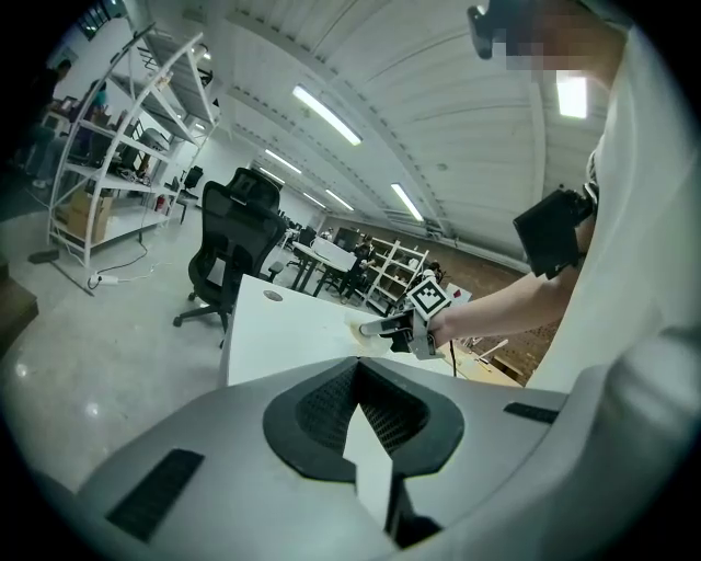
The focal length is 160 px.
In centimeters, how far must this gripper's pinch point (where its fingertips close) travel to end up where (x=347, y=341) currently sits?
34.7

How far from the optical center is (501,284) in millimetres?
2905

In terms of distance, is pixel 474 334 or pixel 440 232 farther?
pixel 440 232

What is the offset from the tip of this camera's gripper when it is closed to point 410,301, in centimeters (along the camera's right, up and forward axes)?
(10.6, 0.6, 21.1)

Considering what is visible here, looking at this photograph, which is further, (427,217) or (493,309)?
(427,217)

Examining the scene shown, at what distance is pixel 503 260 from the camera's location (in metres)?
2.807

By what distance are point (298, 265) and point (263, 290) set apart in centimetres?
388.4

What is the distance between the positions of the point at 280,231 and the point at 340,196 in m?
4.991

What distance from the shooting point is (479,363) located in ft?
3.145

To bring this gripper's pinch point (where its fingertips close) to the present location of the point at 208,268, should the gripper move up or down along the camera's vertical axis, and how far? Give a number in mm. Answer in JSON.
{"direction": "up", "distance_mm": 108}

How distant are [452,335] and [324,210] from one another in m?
6.043

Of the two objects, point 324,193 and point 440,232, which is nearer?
point 440,232

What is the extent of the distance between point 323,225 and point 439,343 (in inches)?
243.60

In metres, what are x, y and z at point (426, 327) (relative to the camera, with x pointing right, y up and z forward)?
(0.141, -0.094, 0.296)

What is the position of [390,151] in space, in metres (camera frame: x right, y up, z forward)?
(0.587, 2.012, 2.217)

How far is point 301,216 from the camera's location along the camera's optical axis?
552.5cm

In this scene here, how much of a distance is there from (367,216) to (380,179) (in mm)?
2081

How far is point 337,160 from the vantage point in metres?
3.495

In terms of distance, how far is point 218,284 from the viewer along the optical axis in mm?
823

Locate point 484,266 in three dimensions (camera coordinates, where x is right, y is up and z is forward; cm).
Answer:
(306.0, 27.2, 326.9)

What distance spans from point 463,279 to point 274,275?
394.9 centimetres

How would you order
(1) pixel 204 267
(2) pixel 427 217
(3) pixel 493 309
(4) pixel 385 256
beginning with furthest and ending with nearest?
(4) pixel 385 256
(2) pixel 427 217
(1) pixel 204 267
(3) pixel 493 309

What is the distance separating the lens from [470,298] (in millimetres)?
2866

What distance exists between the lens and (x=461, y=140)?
4.864ft

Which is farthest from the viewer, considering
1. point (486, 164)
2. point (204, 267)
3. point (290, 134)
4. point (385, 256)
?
point (385, 256)

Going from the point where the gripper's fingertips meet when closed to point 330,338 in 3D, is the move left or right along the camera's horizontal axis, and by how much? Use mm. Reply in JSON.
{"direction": "left", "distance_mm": 66}

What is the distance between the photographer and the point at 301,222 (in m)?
5.605
